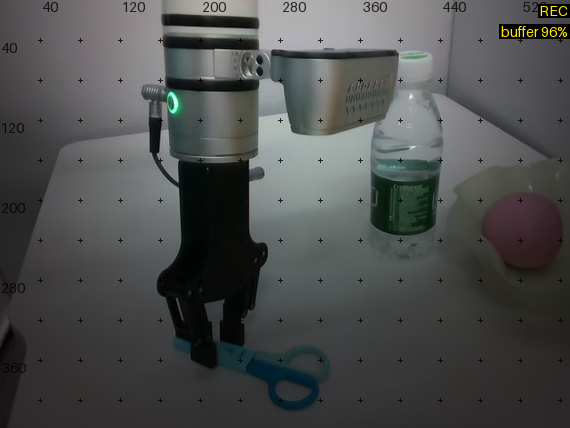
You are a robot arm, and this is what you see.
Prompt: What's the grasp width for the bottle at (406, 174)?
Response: 6.0 centimeters

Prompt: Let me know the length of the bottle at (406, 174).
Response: 18.0 centimeters

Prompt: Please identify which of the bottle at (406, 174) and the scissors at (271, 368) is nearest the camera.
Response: the scissors

